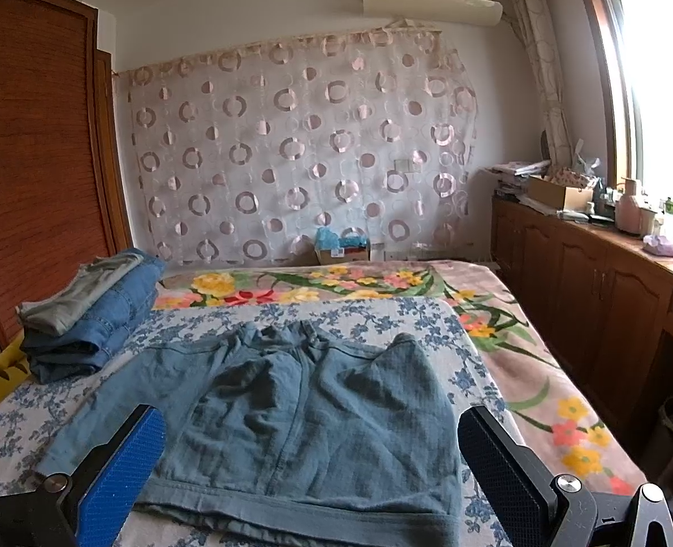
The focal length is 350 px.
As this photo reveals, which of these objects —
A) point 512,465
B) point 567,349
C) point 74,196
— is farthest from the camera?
point 567,349

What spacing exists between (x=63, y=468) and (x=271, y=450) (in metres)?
0.192

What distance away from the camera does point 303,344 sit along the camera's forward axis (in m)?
0.382

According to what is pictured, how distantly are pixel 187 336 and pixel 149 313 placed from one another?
0.132 metres

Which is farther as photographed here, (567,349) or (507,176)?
(507,176)

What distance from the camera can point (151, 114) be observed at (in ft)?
6.356

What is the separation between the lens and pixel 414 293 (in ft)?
4.146

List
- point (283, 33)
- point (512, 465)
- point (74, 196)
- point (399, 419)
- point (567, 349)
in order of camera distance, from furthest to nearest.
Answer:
point (283, 33), point (567, 349), point (74, 196), point (399, 419), point (512, 465)

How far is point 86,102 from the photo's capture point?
103.5 cm

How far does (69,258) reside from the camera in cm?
99.9

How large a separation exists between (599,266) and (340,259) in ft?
4.392

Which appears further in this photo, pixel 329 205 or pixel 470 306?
pixel 329 205

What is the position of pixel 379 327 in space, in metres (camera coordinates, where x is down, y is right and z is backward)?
(0.066, 0.052, -0.430)

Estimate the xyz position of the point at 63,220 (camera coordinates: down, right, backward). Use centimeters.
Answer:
(-21.8, -93.8, -96.6)

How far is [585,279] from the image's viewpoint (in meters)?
1.246

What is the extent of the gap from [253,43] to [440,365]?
2.207m

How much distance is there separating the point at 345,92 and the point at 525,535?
2.188 meters

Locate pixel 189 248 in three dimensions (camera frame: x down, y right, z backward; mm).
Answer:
(-186, -973, -2231)

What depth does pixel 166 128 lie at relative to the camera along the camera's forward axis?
197.4cm

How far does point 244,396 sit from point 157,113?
227.4 cm

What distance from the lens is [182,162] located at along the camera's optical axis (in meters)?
2.051

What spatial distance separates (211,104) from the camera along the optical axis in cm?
194.0

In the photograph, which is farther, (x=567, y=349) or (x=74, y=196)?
(x=567, y=349)
